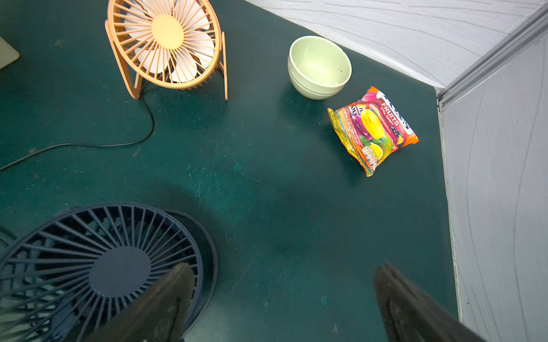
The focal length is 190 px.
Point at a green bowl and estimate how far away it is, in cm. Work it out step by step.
Location: (318, 62)
Edges: (319, 36), (319, 99)
Span in the image = 99 - 36 = 63 px
Actual span ≈ 11.9 cm
Depth = focal length × actual span / span in the image = 190 × 11.9 / 63 = 35.9 cm
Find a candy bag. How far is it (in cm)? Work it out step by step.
Location: (374, 131)
Edges: (344, 145), (395, 109)
Span in the image = √((395 - 344)² + (145 - 109)²) = 62 px
Actual span ≈ 12.0 cm
Depth = focal length × actual span / span in the image = 190 × 12.0 / 62 = 36.8 cm
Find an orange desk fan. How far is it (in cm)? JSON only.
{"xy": [166, 38], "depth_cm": 26.1}
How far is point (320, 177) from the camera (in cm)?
33.2
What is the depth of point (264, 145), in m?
0.331
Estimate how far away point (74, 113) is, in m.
0.281
